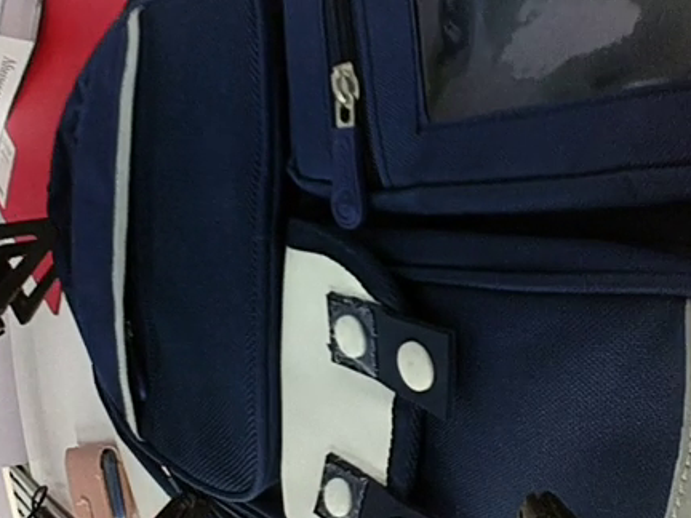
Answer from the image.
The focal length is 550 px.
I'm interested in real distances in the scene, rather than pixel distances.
| range point (293, 45) to point (603, 123) | 0.114 metres |
| straight-line distance point (133, 26) to point (87, 482) | 0.379 metres |
| point (87, 482) distance from viewpoint | 0.427 metres |
| real distance point (447, 339) to point (397, 440) | 0.046 metres |
| point (447, 339) distance to camera | 0.136 metres |
| measured depth of point (397, 440) | 0.163 metres |
